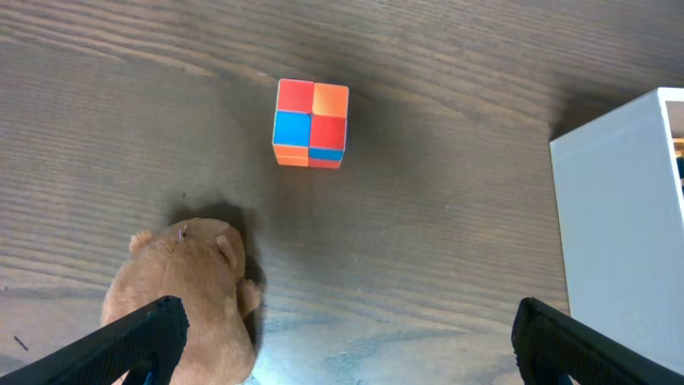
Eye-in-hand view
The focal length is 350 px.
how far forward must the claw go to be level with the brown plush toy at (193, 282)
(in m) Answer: 0.077 metres
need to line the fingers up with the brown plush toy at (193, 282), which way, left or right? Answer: left
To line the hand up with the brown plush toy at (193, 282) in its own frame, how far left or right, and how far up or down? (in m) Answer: left by 0.081 metres, then down by 0.054 metres
